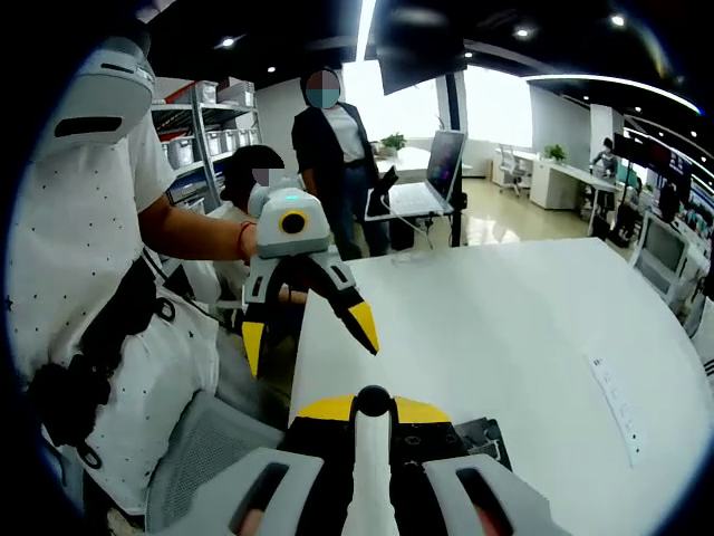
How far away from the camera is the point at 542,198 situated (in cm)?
276.5

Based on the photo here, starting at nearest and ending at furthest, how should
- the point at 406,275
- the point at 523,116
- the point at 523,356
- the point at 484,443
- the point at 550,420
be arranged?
the point at 484,443 → the point at 550,420 → the point at 523,356 → the point at 406,275 → the point at 523,116

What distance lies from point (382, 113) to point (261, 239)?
4.405 metres

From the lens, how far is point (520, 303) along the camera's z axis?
46.4 cm

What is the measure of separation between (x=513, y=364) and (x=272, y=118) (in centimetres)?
475.2

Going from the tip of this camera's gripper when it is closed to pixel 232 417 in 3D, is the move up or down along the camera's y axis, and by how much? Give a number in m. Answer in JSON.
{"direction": "down", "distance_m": 0.119}

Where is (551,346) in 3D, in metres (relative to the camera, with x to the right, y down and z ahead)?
(0.365, 0.125, 0.356)

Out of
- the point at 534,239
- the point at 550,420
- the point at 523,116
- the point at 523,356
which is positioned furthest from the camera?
the point at 523,116

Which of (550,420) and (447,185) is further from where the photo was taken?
(447,185)

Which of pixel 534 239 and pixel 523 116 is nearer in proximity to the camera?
pixel 534 239

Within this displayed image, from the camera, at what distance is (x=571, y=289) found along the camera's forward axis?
465 millimetres

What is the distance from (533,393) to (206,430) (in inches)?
19.41

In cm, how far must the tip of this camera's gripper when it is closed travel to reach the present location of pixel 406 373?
27.2

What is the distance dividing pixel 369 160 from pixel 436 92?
3569 millimetres

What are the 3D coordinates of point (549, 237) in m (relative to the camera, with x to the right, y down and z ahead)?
(2.140, -0.550, 2.163)

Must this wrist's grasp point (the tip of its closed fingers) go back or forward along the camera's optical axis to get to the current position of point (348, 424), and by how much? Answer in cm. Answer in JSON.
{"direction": "back", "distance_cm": 5.2}

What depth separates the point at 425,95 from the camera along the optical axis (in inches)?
124.54

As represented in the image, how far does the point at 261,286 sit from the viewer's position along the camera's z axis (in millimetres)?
211

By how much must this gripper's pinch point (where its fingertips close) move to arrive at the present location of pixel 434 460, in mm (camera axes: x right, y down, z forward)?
(16, -8, -70)

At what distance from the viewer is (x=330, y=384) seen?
0.372m

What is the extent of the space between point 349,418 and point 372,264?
58.7 cm

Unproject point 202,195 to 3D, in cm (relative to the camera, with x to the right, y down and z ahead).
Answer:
(-129.3, -68.5, 142.4)

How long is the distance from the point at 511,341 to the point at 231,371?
505 millimetres

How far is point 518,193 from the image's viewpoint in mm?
3264

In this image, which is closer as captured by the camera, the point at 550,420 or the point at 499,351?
the point at 550,420

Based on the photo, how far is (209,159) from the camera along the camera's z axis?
1299 mm

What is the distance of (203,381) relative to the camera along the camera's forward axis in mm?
230
